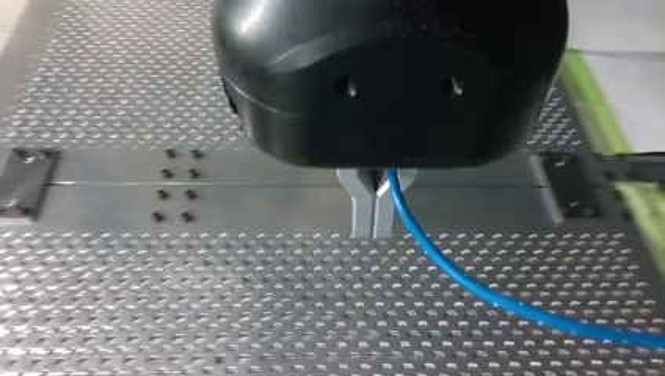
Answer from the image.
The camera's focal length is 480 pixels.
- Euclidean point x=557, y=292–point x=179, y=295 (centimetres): 38.0
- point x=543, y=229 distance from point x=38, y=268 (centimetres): 53.1
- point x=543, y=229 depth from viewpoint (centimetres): 53.4
